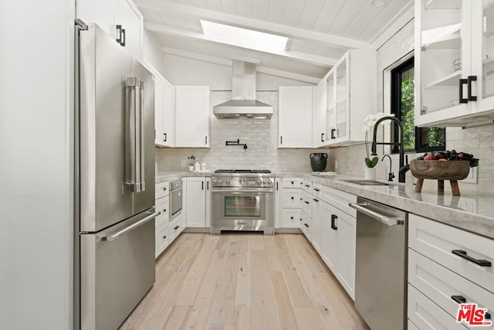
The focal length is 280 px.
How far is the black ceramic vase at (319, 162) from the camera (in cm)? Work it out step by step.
Edge pixels: (318, 152), (318, 172)
Real size ≈ 31.1 cm
Apparent size = 172 - 152 = 20 px
Depth = focal length · real size / apparent size = 280 · 31.1 / 20 = 435.4 cm
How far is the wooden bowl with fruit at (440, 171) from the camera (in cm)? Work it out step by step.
Edge pixels: (411, 160), (477, 166)
Real size ≈ 33.4 cm
Apparent size = √((477 - 411)² + (166 - 160)²) = 66 px
Depth = focal length · real size / apparent size = 280 · 33.4 / 66 = 141.7 cm
